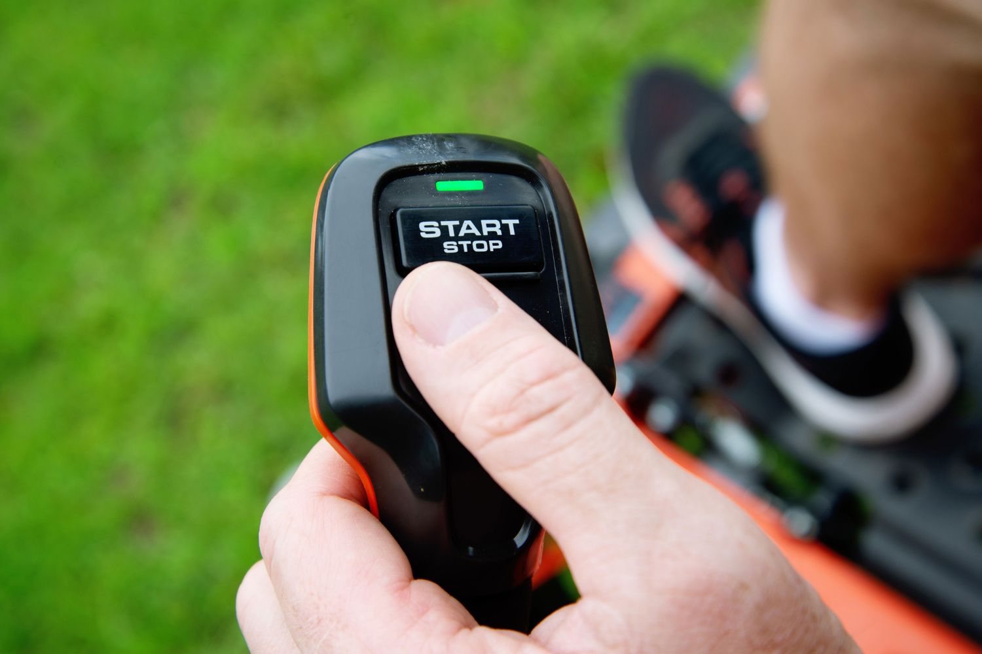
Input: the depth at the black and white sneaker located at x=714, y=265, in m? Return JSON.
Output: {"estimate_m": 0.73}
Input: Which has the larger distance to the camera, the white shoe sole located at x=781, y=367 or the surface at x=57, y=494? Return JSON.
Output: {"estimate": "surface at x=57, y=494"}
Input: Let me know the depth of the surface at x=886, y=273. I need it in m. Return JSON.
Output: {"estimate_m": 0.62}
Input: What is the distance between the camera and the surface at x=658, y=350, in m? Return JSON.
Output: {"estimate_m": 0.73}
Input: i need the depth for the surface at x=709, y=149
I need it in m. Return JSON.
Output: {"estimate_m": 0.78}
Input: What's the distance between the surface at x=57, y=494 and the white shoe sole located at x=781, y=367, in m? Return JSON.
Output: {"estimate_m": 0.53}
